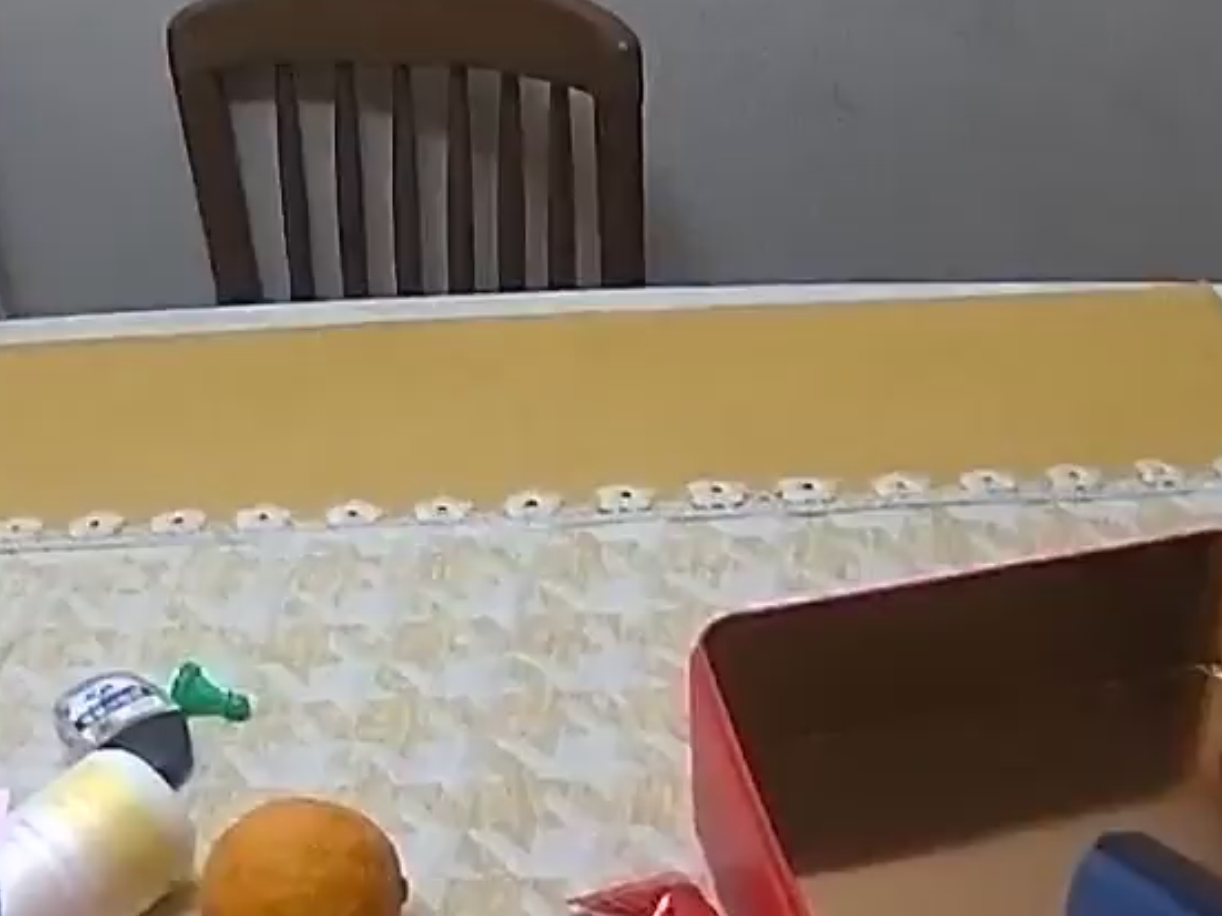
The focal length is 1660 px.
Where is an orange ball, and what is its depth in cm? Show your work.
Location: (298, 903)
Edges: (200, 898), (404, 898)
Apparent size = 404 - 200 = 204 px
True size ≈ 5.3 cm
Distance from the camera = focal length * true size / apparent size = 1660 * 5.3 / 204 = 43.1 cm
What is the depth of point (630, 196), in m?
1.253
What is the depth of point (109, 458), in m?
0.699
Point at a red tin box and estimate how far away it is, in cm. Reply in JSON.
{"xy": [912, 764], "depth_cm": 48.0}
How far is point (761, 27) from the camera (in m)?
1.392
